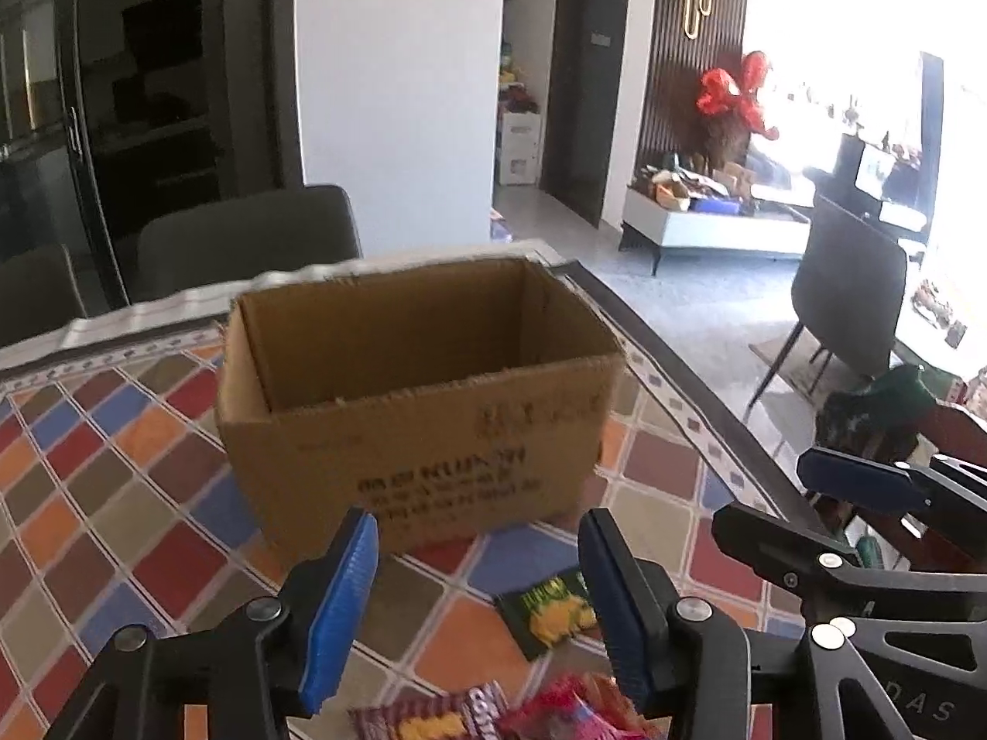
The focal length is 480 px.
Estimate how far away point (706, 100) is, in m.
1.980
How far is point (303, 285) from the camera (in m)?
0.320
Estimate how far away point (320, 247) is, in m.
0.689
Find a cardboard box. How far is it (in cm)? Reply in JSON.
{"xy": [442, 397], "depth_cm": 23.7}
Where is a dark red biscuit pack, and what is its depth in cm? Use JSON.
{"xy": [412, 732], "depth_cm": 22.4}
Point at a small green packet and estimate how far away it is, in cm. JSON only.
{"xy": [545, 614], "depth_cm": 28.7}
